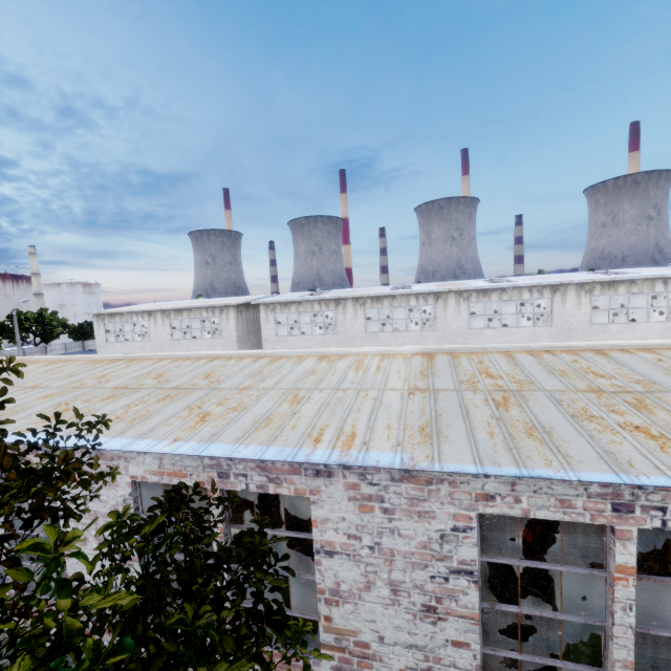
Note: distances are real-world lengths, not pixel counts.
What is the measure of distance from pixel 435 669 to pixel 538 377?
585cm

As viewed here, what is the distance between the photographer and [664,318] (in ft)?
86.0

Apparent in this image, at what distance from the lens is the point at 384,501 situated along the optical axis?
17.3 ft

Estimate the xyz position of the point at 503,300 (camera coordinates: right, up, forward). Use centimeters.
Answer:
(1248, 261, 2489)

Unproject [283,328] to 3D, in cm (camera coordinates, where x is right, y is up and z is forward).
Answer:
(-531, 70, 3434)

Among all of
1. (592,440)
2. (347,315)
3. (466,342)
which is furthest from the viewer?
(347,315)

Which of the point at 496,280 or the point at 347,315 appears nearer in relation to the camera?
the point at 347,315

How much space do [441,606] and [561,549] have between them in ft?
22.1

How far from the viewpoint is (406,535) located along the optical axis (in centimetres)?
525

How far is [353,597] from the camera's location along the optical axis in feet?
18.3

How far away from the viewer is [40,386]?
35.5 ft

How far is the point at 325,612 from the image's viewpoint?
576 centimetres

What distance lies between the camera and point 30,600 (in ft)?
4.86

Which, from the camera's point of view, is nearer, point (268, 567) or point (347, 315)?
point (268, 567)

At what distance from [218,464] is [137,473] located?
183 centimetres

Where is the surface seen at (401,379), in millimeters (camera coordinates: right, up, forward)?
(1660, -1102, 8500)

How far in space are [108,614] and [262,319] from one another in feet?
90.2

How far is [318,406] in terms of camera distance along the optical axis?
7312 millimetres

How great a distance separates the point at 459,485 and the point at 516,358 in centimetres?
561

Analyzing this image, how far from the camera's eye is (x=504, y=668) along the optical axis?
6.63 metres

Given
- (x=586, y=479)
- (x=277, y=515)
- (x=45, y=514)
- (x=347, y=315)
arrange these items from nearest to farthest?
(x=45, y=514) → (x=586, y=479) → (x=277, y=515) → (x=347, y=315)

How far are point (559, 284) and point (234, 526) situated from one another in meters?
26.0
